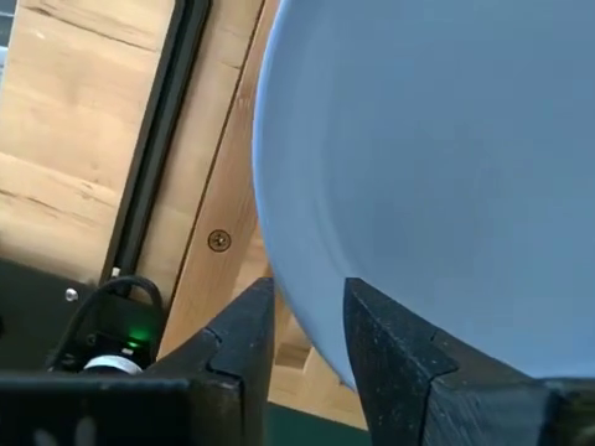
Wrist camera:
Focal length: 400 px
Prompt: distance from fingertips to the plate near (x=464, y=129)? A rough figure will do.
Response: 3 in

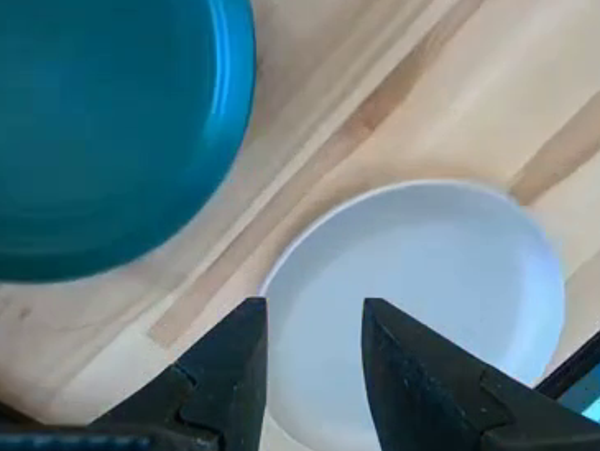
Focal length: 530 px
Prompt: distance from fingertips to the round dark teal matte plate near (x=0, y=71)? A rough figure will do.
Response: 8 in

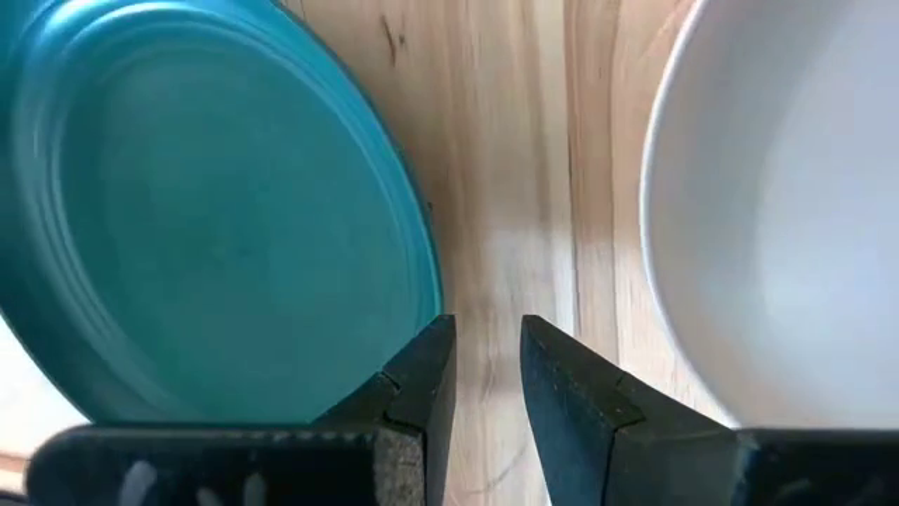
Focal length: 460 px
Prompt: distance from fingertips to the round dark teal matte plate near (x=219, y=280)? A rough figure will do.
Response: 5 in

